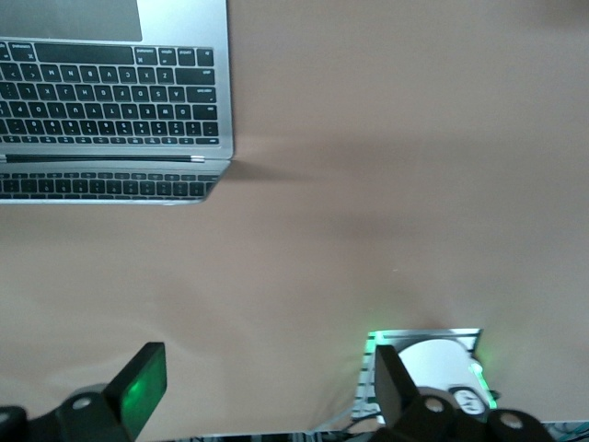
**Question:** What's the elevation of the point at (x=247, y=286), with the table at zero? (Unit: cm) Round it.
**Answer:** It's 0 cm up.

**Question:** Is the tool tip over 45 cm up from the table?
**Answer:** No

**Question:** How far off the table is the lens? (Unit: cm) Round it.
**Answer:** It's 42 cm up.

